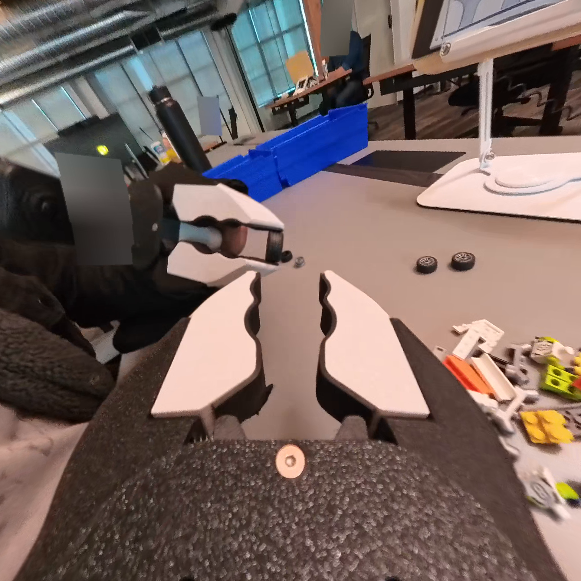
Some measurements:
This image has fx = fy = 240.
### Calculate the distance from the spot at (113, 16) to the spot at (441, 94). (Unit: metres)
I get 5.550 metres.

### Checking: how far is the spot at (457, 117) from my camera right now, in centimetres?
That's 283.0 centimetres.

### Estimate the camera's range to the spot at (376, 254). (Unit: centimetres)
I'd estimate 32.9 centimetres.

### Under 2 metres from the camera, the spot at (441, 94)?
No

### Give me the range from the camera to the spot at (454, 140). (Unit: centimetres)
52.1 centimetres or so.

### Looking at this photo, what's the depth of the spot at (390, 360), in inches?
It's roughly 3.0 inches from the lens.

